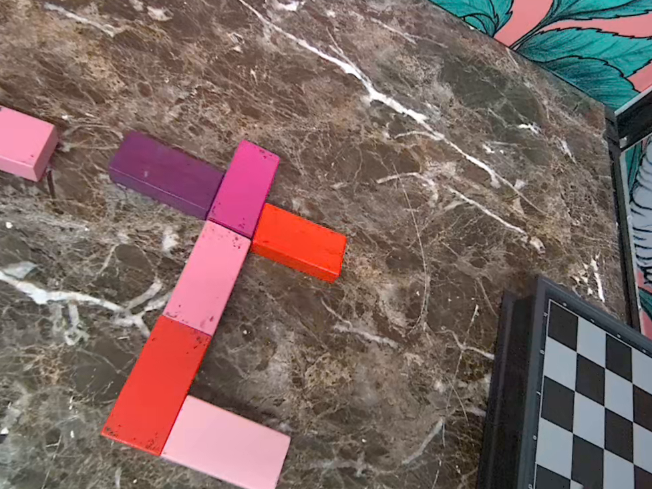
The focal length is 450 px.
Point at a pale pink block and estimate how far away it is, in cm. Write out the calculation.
Location: (224, 445)
Edges: (174, 425), (281, 468)
Apparent span = √((281 − 174)² + (468 − 425)²) = 115 px
True span ≈ 6.0 cm
Distance = focal length × true span / apparent span = 450 × 6.0 / 115 = 23.5 cm
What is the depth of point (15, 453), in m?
0.21
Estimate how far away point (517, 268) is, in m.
0.39
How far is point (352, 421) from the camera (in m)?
0.28
